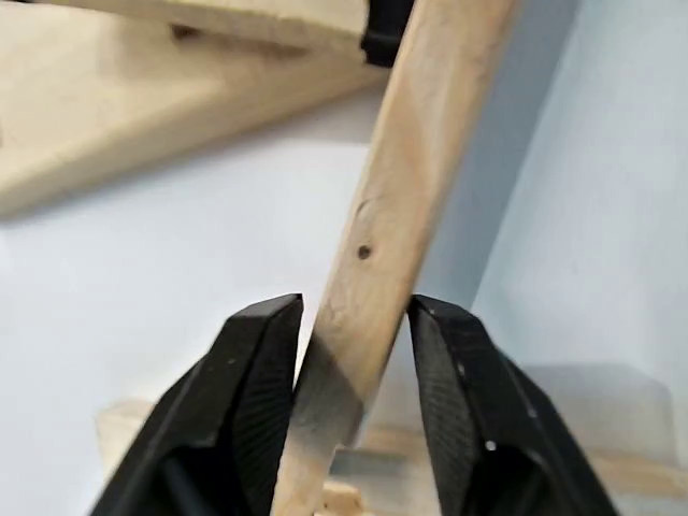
The bar at <398, 215> is at a depth of 7.9cm.
The point at <192, 104> is at a depth of 11.0cm.
The point at <639, 249> is at a depth of 9.0cm.
The point at <278, 411> is at a depth of 7.6cm.
The point at <330, 310> is at a depth of 8.4cm.
The point at <604, 346> is at a depth of 9.4cm.
